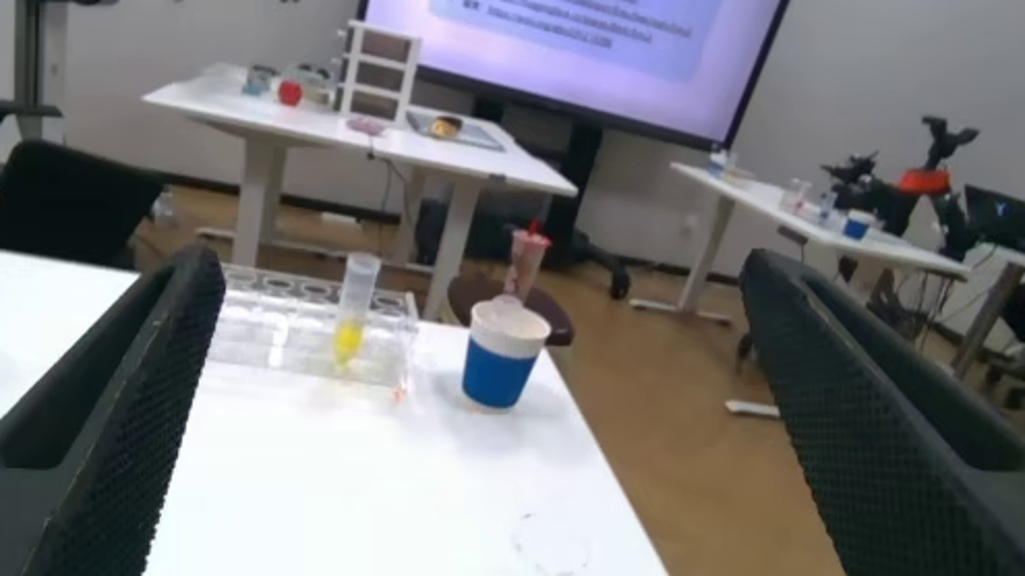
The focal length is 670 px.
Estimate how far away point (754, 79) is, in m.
3.183
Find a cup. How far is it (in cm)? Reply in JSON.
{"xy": [508, 332], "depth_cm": 63.2}
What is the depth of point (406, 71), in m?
2.124
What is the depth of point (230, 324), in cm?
65.7
